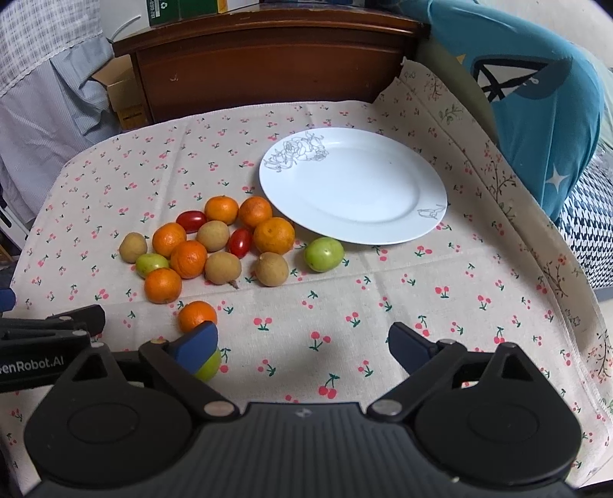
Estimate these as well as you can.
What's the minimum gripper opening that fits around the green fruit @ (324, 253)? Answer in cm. approximately 3.2 cm
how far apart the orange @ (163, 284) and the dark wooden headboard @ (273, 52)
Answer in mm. approximately 370 mm
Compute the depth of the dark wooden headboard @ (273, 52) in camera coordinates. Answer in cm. approximately 35.1 cm
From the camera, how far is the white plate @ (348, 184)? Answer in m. approximately 0.300 m
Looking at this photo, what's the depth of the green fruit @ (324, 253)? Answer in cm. approximately 22.6 cm
